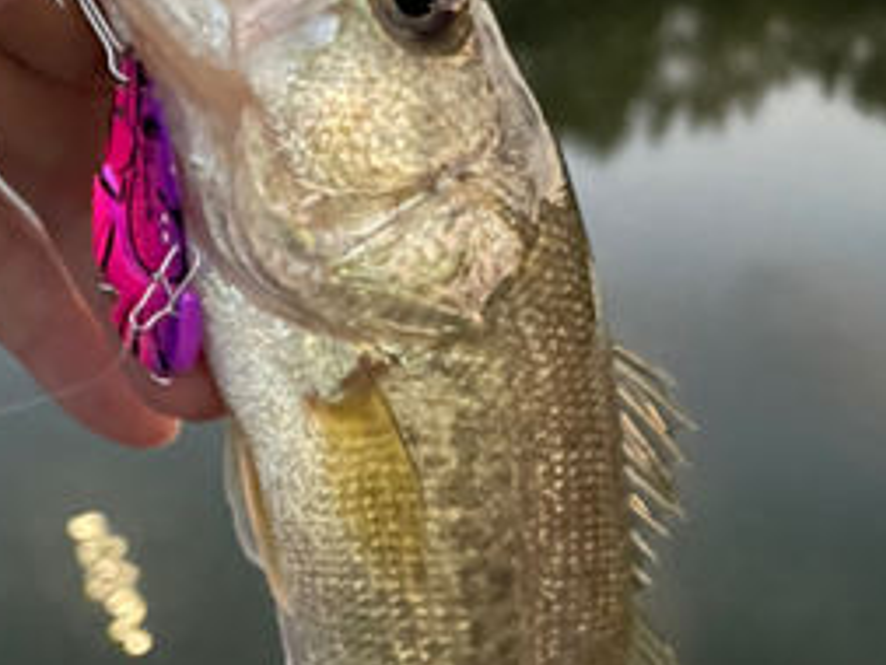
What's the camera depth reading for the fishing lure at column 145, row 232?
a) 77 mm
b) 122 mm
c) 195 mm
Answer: c
